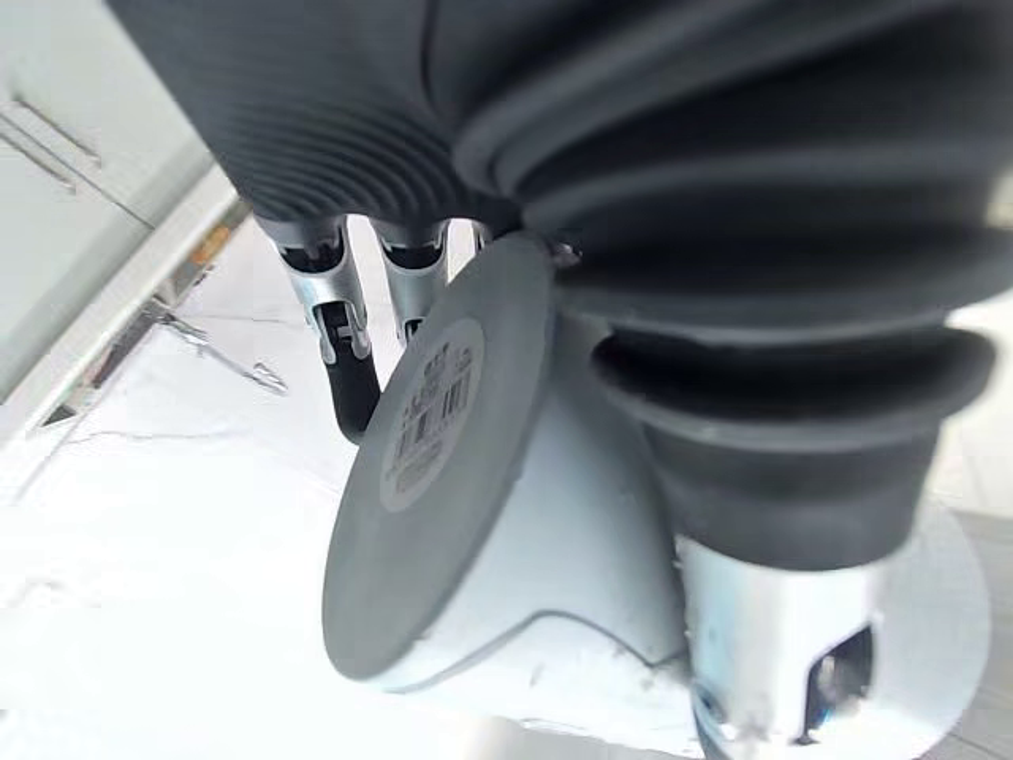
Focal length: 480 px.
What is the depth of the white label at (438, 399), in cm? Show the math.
Physical span ≈ 4.2 cm
Endpoints: (394, 510), (471, 319)
Span in the image = √((471 - 394)² + (510 - 319)²) = 206 px
Depth = focal length × physical span / span in the image = 480 × 4.2 / 206 = 9.8 cm
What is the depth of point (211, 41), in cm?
6.6
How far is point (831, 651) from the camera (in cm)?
6.7
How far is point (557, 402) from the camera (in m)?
0.070
